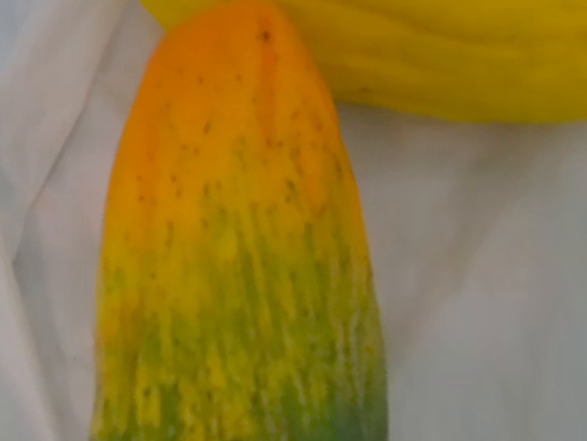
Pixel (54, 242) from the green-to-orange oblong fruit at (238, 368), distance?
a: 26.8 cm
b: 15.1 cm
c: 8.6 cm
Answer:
c: 8.6 cm
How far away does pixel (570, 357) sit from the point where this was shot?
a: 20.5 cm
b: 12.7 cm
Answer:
b: 12.7 cm
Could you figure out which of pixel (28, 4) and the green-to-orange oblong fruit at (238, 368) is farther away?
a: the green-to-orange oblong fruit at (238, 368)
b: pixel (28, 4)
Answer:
b: pixel (28, 4)
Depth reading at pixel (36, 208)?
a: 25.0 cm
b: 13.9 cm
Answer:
b: 13.9 cm
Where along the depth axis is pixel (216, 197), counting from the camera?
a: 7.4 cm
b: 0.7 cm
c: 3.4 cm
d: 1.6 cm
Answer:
a: 7.4 cm
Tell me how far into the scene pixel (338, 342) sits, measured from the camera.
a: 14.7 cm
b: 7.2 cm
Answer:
b: 7.2 cm
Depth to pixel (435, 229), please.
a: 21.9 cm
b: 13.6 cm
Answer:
b: 13.6 cm
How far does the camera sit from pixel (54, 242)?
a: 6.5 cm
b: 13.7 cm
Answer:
b: 13.7 cm
